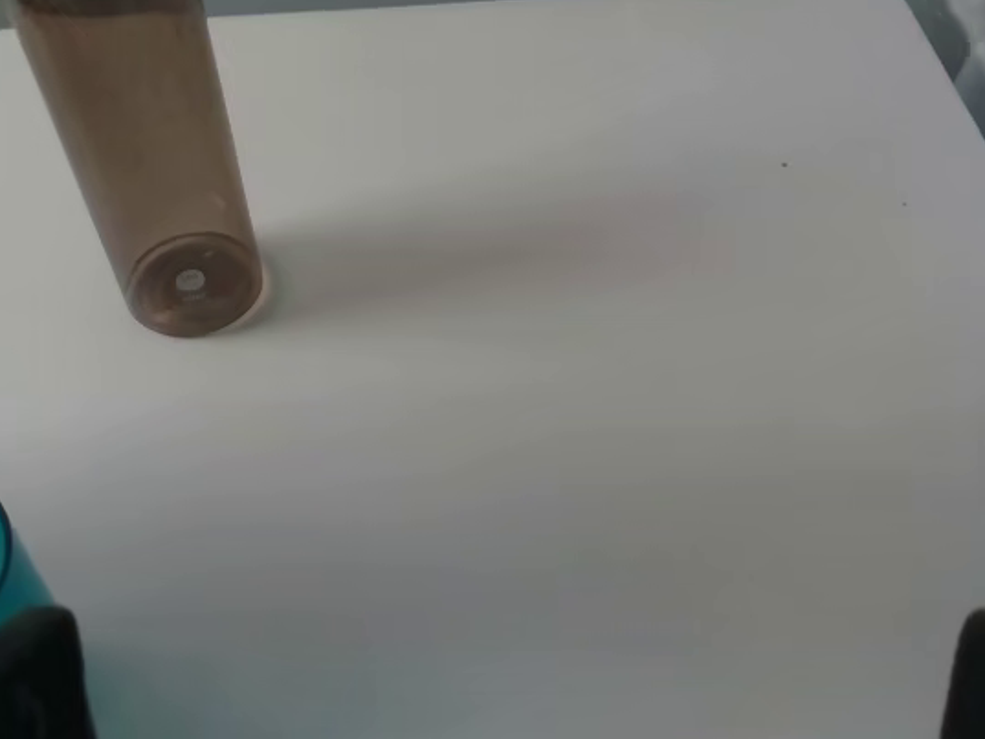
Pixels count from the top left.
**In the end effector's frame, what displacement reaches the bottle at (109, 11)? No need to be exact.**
Left 10 centimeters / up 4 centimeters / forward 28 centimeters.

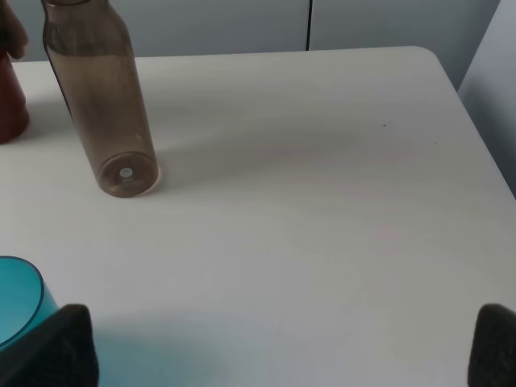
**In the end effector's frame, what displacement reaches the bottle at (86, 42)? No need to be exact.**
Left 11 centimeters / up 4 centimeters / forward 26 centimeters.

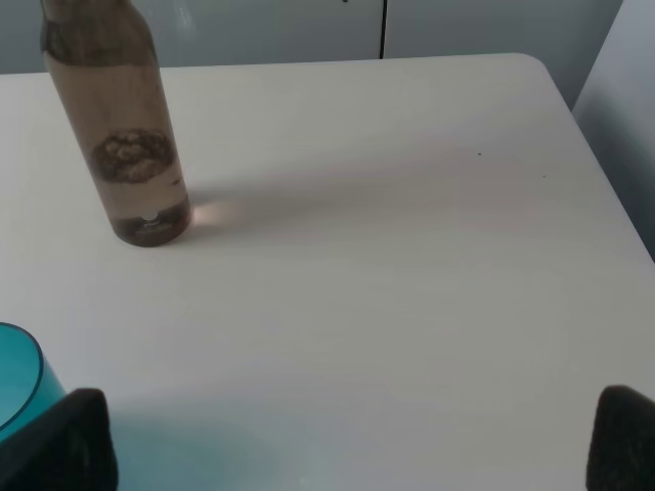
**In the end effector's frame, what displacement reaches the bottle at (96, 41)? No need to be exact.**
Left 12 centimeters / up 4 centimeters / forward 27 centimeters.

